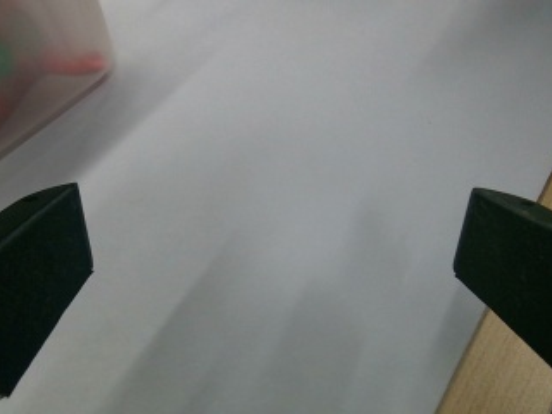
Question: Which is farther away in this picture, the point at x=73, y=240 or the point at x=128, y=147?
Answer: The point at x=128, y=147.

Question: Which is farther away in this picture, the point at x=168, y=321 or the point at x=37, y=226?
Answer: The point at x=168, y=321.

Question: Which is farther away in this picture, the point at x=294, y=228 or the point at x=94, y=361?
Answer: The point at x=294, y=228.

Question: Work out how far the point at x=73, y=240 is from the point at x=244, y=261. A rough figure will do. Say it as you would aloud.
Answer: Seven centimetres.

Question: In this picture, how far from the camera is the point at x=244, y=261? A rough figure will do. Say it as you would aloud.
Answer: Fourteen centimetres.

